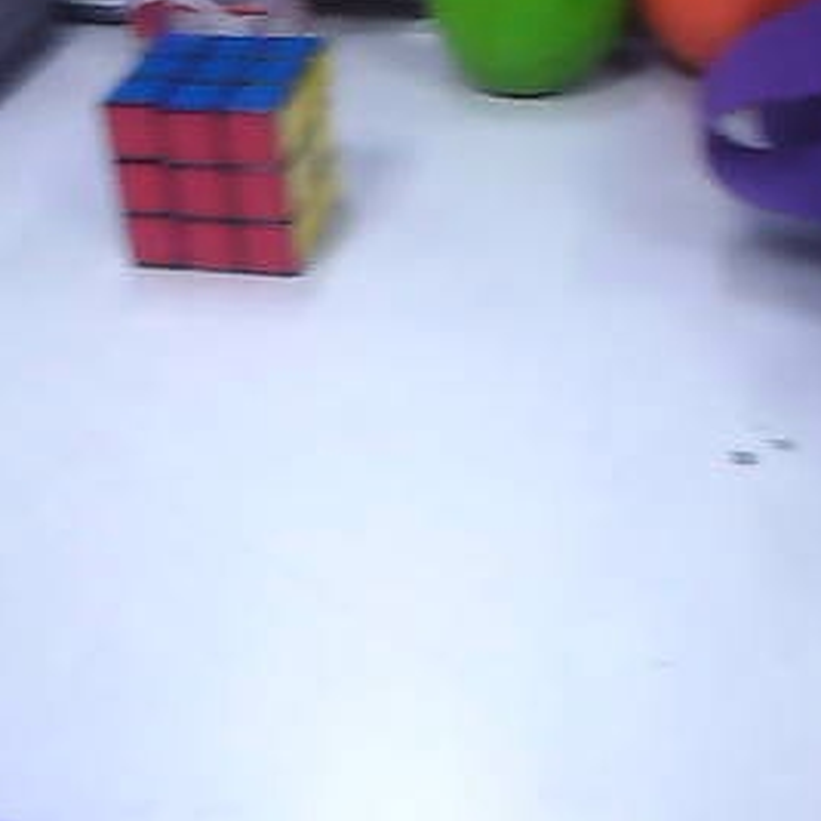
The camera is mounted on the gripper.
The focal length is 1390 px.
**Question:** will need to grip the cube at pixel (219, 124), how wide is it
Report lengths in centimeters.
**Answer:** 7.4 centimeters

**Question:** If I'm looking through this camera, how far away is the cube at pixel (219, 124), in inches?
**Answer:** About 16.2 inches.

